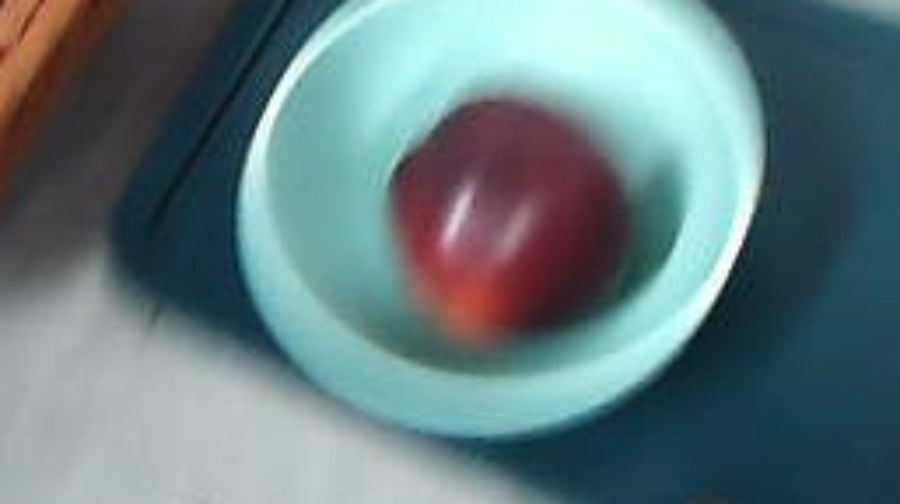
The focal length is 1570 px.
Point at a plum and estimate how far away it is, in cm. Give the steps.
Pixel: (509, 218)
Opposite edges: (479, 98), (537, 329)
Span in pixels = sqrt((537 - 479)^2 + (329 - 98)^2) = 238 px
Physical span ≈ 5.7 cm
Depth = focal length * physical span / span in pixels = 1570 * 5.7 / 238 = 37.6 cm
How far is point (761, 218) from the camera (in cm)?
41.1
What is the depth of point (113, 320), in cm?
43.8
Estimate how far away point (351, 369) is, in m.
0.363
